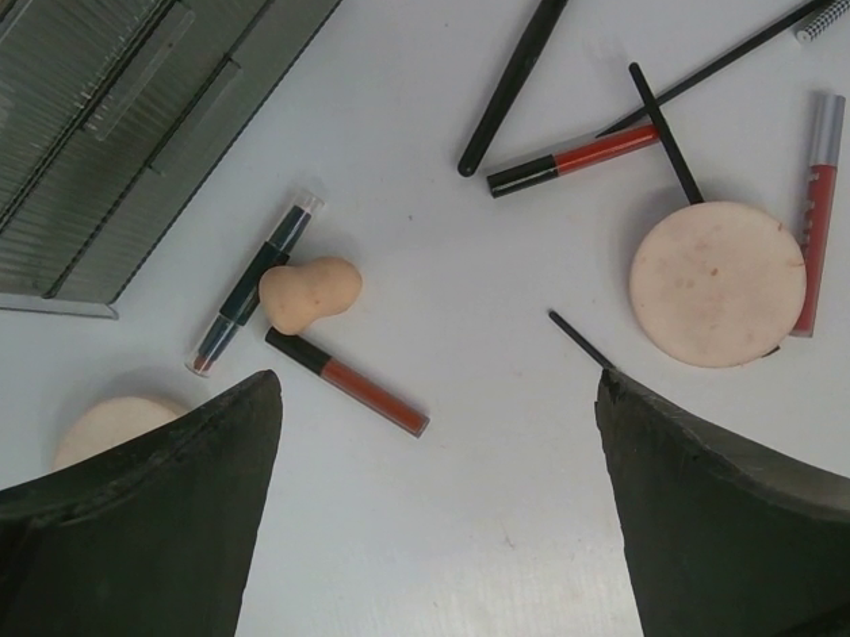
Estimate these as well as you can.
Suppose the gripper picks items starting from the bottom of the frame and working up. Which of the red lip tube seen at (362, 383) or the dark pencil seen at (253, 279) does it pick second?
the dark pencil

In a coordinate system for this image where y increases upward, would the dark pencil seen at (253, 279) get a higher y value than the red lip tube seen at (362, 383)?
yes

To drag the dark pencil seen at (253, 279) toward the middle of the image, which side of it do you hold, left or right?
right

